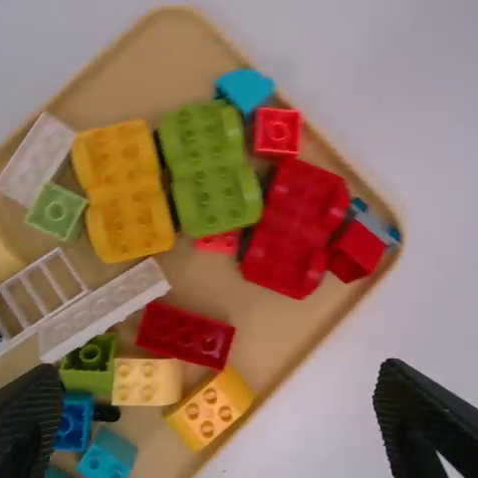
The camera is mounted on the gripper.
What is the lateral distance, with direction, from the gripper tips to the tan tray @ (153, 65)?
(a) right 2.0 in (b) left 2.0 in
b
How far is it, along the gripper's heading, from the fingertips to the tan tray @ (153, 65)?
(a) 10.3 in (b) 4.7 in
a
